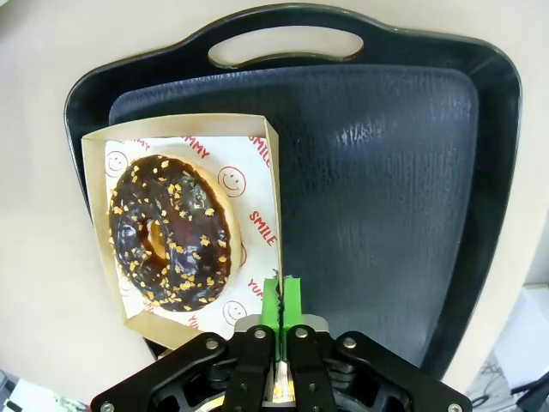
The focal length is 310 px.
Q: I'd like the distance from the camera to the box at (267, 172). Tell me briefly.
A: The box at (267, 172) sits 14.8 cm from the camera.
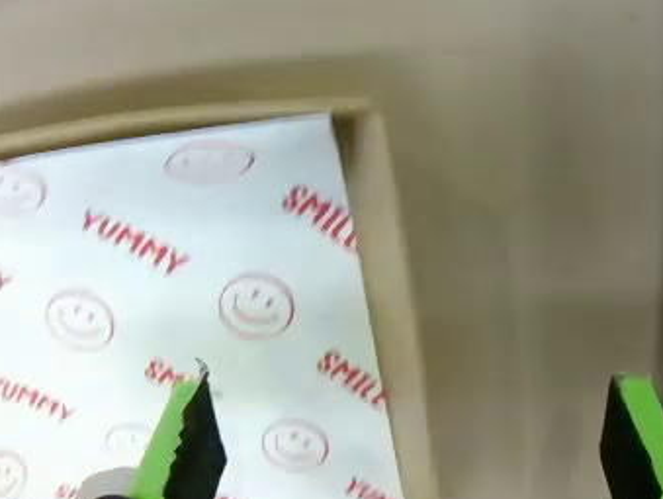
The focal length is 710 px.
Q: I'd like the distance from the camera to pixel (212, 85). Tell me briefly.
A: Pixel (212, 85) sits 14.5 cm from the camera.
